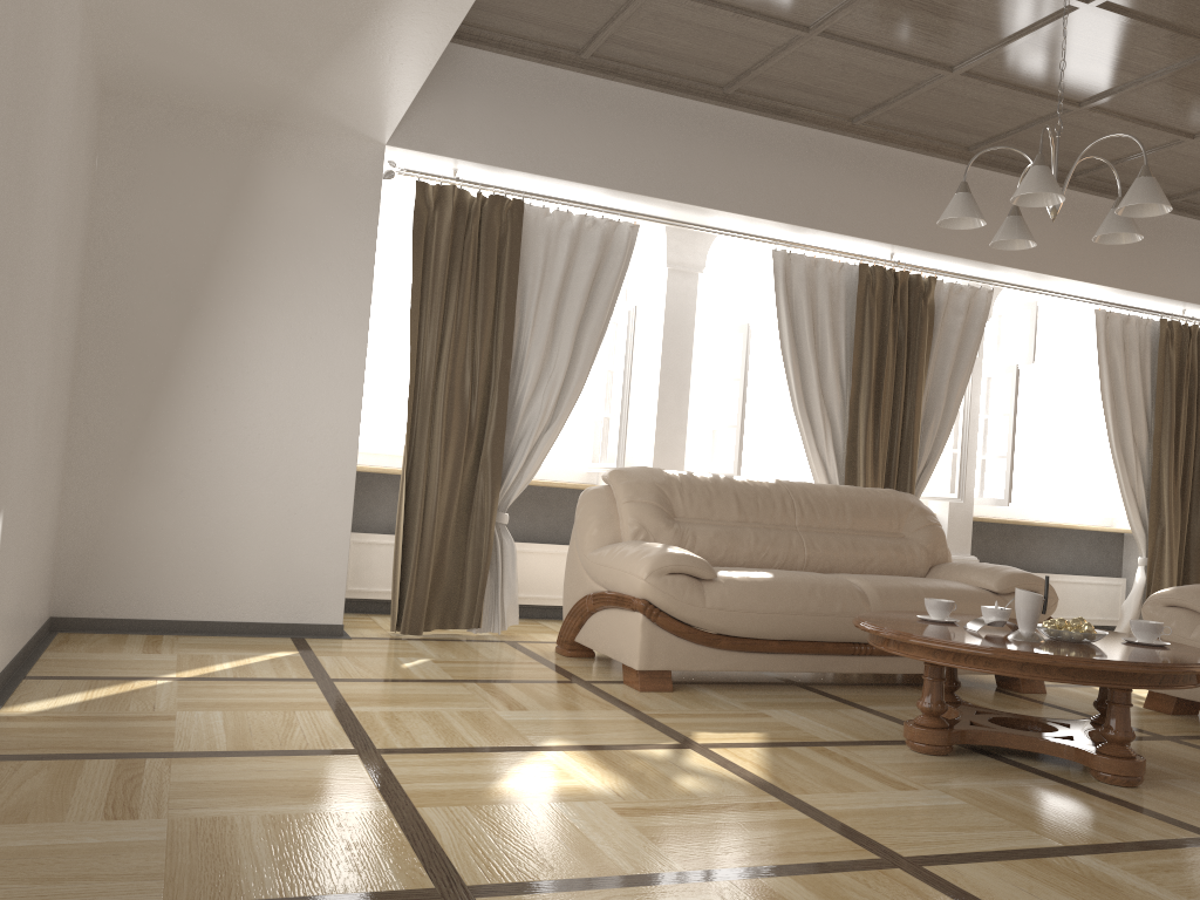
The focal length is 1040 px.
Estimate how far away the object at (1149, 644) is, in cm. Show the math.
Edge pixels: (1122, 641), (1171, 644)
Physical size ≈ 16.5 cm
Apparent size = √((1171 − 1122)² + (644 − 641)²) = 49 px
Depth = focal length × physical size ÷ apparent size = 1040 × 16.5 ÷ 49 = 350.2 cm
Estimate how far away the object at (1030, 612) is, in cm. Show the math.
Edge pixels: (1047, 575), (1012, 638)
Physical size ≈ 23.0 cm
Apparent size = √((1047 − 1012)² + (638 − 575)²) = 72 px
Depth = focal length × physical size ÷ apparent size = 1040 × 23.0 ÷ 72 = 332.2 cm
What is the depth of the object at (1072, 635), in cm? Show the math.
Edge pixels: (1037, 628), (1108, 634)
Physical size ≈ 23.5 cm
Apparent size = √((1108 − 1037)² + (634 − 628)²) = 71 px
Depth = focal length × physical size ÷ apparent size = 1040 × 23.5 ÷ 71 = 344.2 cm
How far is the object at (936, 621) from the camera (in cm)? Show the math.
Edge pixels: (916, 616), (957, 624)
Physical size ≈ 15.1 cm
Apparent size = √((957 − 916)² + (624 − 616)²) = 42 px
Depth = focal length × physical size ÷ apparent size = 1040 × 15.1 ÷ 42 = 373.9 cm
